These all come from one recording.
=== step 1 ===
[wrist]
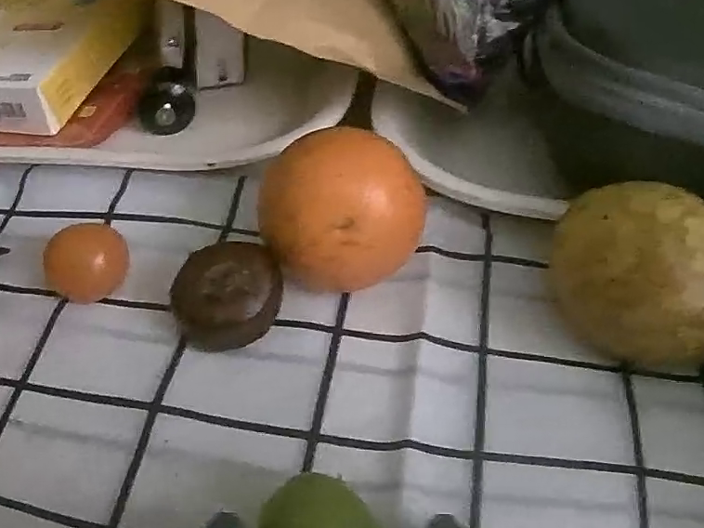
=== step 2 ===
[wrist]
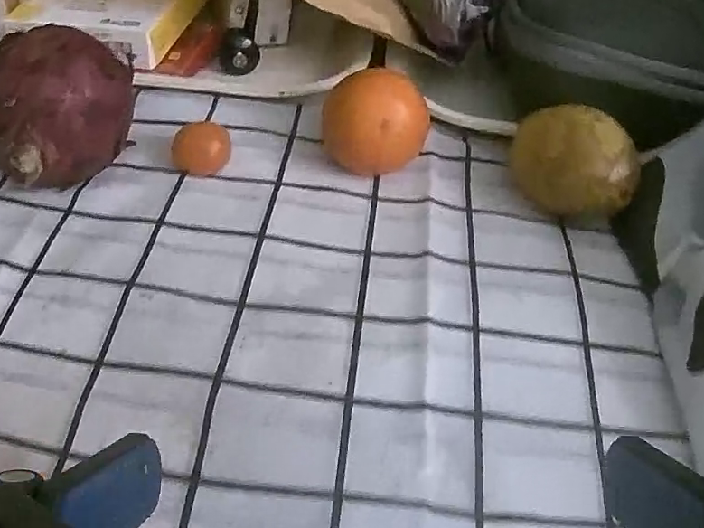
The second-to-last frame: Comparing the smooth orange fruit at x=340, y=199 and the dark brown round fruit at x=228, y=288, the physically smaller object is the dark brown round fruit.
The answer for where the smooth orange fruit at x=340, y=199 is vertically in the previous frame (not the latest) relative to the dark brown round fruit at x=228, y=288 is up.
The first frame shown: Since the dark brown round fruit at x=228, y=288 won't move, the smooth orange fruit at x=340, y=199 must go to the left in the image to meet it.
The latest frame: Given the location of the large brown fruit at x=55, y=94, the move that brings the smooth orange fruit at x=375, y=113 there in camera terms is 13.6cm left, 0.4cm up and 4.6cm back.
